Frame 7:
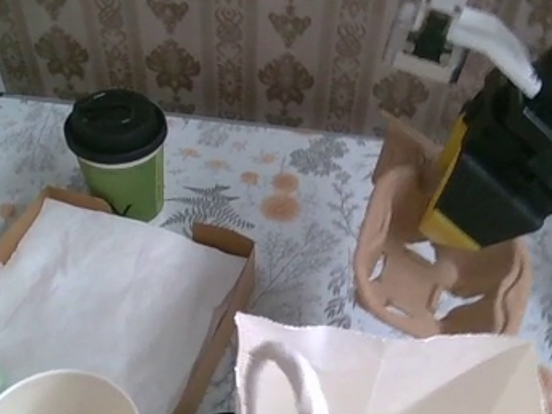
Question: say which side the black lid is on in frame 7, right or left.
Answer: left

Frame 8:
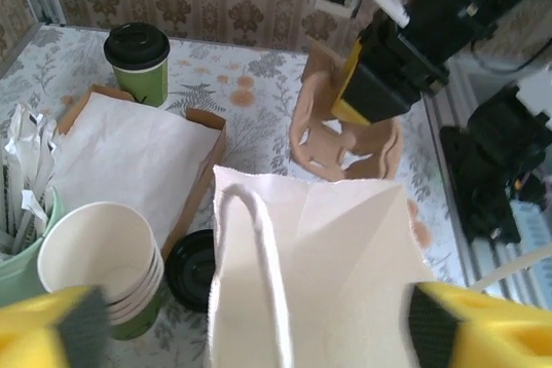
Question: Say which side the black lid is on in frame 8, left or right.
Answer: left

